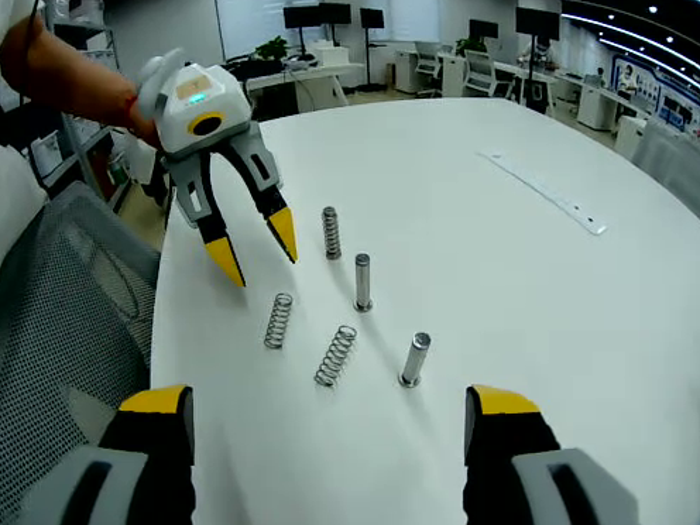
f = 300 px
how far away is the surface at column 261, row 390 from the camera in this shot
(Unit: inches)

8.4 in

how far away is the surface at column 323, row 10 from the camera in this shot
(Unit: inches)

126.6 in

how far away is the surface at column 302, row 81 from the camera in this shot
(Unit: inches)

95.1 in

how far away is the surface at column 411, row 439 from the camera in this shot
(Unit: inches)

7.1 in

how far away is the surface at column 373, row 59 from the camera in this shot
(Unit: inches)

162.9 in

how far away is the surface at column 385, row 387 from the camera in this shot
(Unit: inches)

8.4 in

